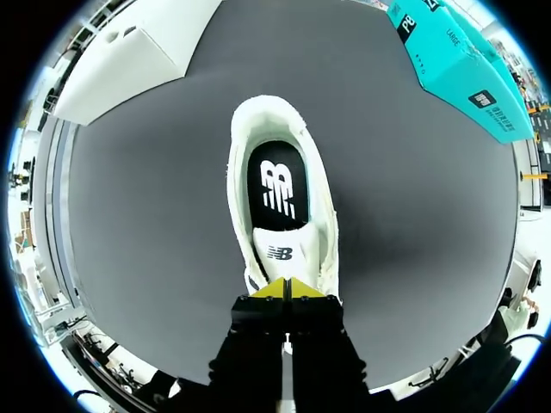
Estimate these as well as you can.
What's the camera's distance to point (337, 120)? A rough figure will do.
About 21 cm

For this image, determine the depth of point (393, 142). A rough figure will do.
About 21 cm

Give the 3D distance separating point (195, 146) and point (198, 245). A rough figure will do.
About 13 cm

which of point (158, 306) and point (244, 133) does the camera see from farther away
Point (158, 306)

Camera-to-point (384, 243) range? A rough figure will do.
About 22 cm

